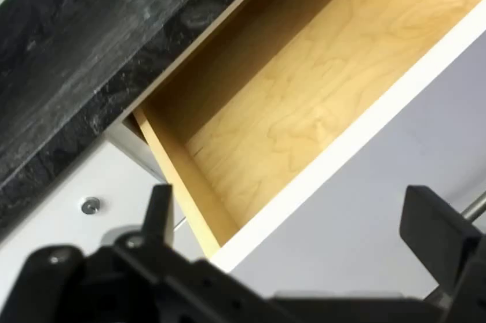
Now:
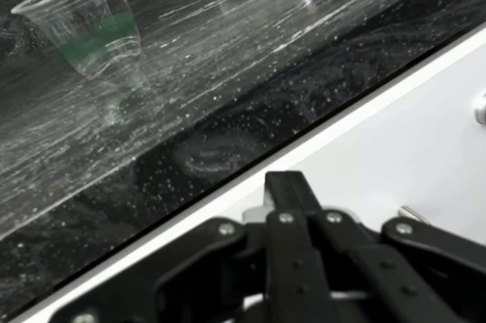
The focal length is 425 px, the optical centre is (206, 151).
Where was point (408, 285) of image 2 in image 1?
on the gripper
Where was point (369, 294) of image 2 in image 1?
on the gripper
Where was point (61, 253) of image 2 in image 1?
[141, 76]
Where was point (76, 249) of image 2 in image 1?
[147, 73]
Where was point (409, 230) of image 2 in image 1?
on the gripper
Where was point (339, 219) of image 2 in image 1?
on the gripper
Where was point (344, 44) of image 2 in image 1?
out of view
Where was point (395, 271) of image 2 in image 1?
on the gripper
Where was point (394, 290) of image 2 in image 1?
on the gripper
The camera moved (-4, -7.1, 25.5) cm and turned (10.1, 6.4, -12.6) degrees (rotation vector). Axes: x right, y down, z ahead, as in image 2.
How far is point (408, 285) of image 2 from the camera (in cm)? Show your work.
Same point in image 1: it moves with the camera, so can't triangulate
Estimated depth: about 9.0 cm
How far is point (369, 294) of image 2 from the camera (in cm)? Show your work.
Same point in image 1: it moves with the camera, so can't triangulate
Estimated depth: about 9.2 cm
